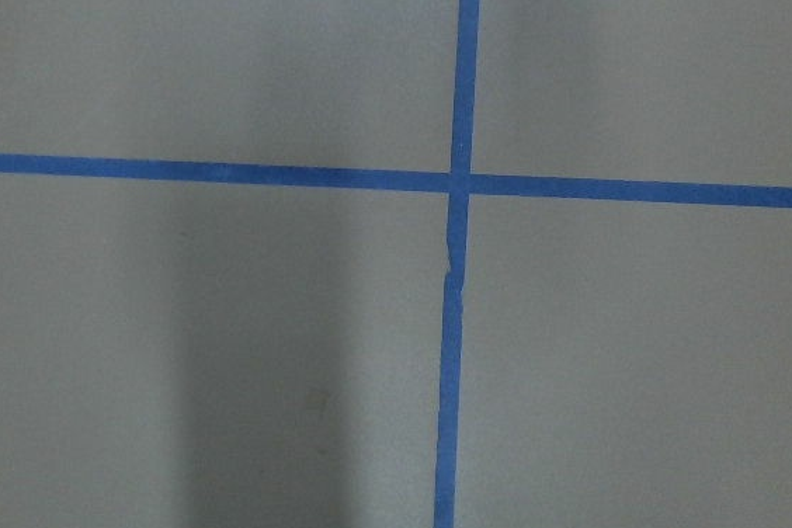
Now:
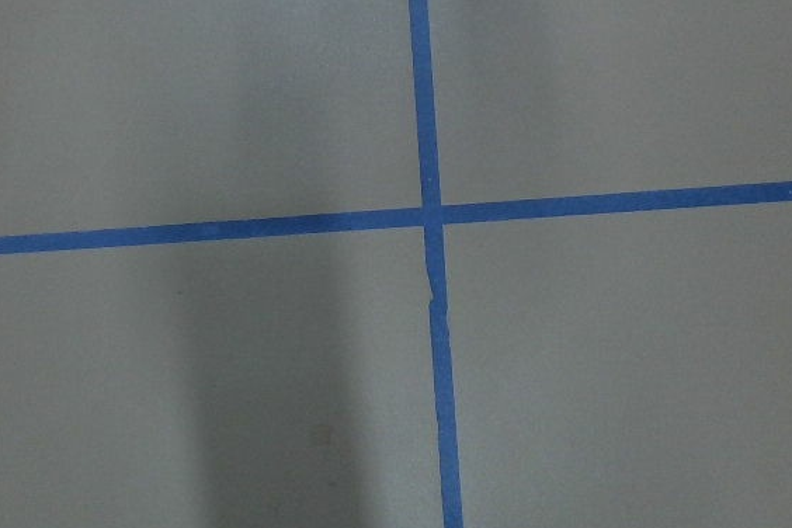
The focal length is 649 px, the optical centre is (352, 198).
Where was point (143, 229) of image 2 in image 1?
[152, 163]
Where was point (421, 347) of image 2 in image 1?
[432, 320]
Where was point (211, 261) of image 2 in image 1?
[219, 205]
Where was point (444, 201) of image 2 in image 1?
[474, 169]
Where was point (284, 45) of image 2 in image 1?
out of view
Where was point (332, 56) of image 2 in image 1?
[372, 1]
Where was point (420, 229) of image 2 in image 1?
[445, 196]
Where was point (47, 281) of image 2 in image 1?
[44, 206]
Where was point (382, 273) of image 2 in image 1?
[399, 237]
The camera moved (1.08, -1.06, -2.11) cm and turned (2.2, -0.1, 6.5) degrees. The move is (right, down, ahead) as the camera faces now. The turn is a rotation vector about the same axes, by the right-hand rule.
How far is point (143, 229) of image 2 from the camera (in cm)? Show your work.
In image 1: (152, 163)
Lens distortion: small
Without the rotation = (152, 163) rotated by (-2.2, 0.1, -6.5) degrees = (152, 211)
Shift in y = 211 - 229 = -18 px
Pixels from centre = 211 - 198 = 13 px
Depth = (focal length * move down - pixels from centre * move ahead) / shift = (649 * (-1.06) - 13 * (-2.11)) / (-18) = (-687.94 - (-27.43)) / (-18) = -660.51 / (-18) = 36.7 cm
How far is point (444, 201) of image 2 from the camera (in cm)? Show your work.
In image 1: (474, 169)
Lens distortion: small
Without the rotation = (474, 169) rotated by (-2.2, 0.1, -6.5) degrees = (472, 180)
Shift in x = 472 - 444 = 28 px
Pixels from centre = 472 - 352 = 120 px
Depth = (focal length * move right - pixels from centre * move ahead) / shift = (649 * 1.08 - 120 * (-2.11)) / 28 = (700.92 - (-253.2)) / 28 = 954.12 / 28 = 34.1 cm
